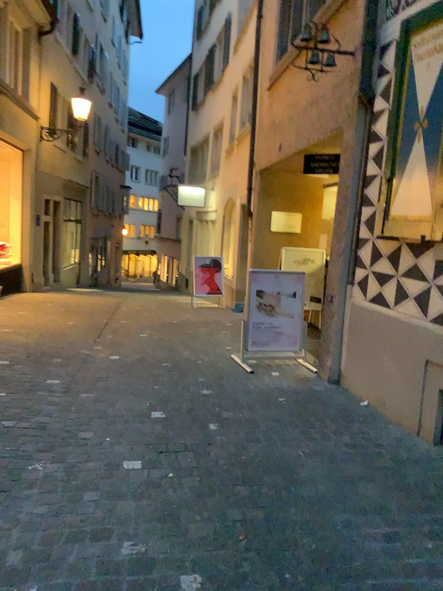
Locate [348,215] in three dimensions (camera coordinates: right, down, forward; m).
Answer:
(1.15, -0.67, 4.38)

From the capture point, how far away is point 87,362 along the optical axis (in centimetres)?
484

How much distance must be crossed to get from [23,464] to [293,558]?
1557 mm

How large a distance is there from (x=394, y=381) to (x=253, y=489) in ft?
5.45

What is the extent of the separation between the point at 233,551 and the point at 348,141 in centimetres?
358

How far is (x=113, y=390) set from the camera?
407 centimetres

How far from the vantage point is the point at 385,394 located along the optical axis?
381 cm

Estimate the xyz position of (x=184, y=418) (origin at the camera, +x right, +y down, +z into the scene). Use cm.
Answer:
(-26, 93, 355)

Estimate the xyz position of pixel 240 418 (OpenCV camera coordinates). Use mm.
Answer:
(143, 952, 3617)

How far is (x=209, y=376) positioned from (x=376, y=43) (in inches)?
130

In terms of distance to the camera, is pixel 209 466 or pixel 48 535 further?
pixel 209 466

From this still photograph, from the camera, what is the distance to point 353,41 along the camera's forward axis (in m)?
4.50

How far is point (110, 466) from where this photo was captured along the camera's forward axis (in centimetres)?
273

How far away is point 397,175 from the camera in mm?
3754

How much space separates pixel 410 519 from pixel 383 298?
191cm

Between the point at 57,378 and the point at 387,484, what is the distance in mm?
2834

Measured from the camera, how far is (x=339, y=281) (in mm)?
4574

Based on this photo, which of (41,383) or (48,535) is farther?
(41,383)

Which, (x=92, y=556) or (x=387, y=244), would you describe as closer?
(x=92, y=556)

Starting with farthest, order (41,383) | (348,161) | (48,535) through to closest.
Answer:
(348,161)
(41,383)
(48,535)

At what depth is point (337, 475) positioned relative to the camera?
2.75m

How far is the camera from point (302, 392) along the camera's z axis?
4.34m

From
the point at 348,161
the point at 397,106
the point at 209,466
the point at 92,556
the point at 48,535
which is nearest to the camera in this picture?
the point at 92,556
